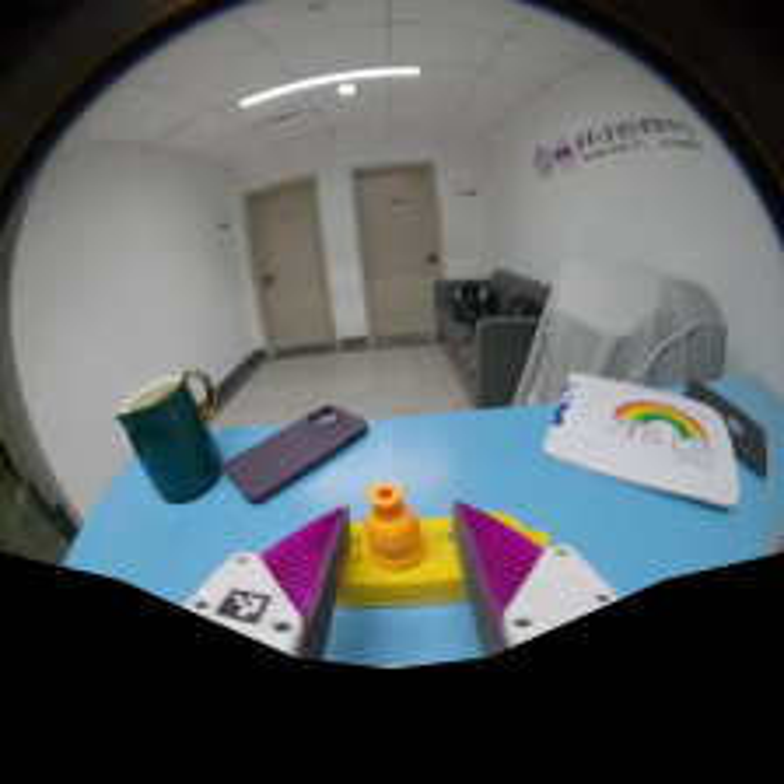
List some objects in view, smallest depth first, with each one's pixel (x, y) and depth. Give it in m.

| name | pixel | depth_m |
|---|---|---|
| orange plastic bottle | [393, 530] | 0.150 |
| yellow plastic block | [439, 575] | 0.153 |
| dark green pitcher | [176, 449] | 0.236 |
| purple smartphone | [285, 456] | 0.303 |
| gray sofa | [491, 358] | 1.576 |
| black bag | [523, 306] | 1.890 |
| black bag | [470, 302] | 2.438 |
| beige door | [397, 215] | 2.978 |
| beige door | [285, 250] | 3.114 |

